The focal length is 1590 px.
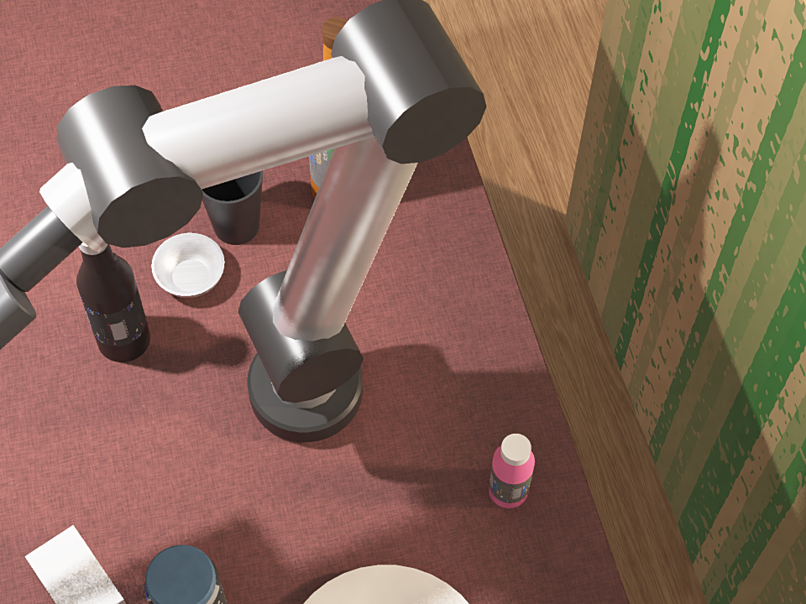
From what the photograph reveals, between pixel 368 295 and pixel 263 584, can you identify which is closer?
pixel 263 584

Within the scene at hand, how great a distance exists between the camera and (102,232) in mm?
1347

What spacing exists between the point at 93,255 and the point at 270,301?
184 millimetres

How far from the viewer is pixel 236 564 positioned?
5.462ft

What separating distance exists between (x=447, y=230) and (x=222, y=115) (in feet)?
1.891

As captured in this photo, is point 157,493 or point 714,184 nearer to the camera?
point 157,493

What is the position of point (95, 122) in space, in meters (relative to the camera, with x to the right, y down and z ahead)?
(-0.261, -0.153, 1.345)

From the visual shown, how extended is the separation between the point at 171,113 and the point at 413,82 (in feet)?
0.713

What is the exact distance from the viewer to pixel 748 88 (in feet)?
6.274

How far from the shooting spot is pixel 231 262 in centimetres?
183.9

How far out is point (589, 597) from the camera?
165.2 cm

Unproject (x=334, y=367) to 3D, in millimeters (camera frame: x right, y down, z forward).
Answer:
(-70, 67, 1617)

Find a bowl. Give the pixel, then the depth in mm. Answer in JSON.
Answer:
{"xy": [188, 265], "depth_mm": 1832}

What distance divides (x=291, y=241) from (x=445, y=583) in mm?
455

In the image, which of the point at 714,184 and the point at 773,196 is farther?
the point at 714,184

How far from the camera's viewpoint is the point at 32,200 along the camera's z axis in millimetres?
1876

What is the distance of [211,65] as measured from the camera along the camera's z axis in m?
1.974

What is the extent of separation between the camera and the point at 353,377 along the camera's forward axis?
1.731m
